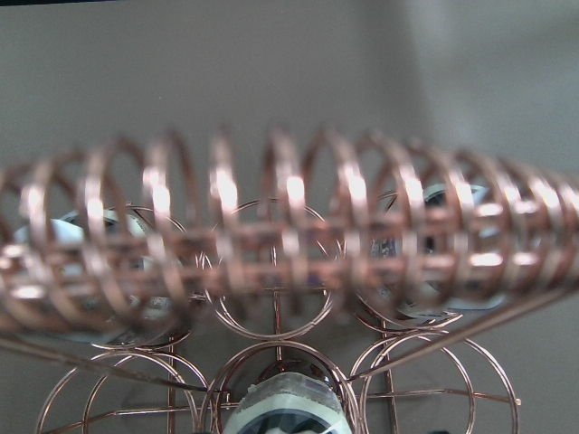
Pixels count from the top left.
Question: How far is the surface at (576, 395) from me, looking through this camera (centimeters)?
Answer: 33.9

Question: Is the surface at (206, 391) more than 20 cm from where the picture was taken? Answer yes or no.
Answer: yes

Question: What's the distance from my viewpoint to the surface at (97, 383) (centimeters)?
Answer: 33.1

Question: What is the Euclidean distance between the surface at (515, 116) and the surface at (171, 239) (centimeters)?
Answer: 39.5

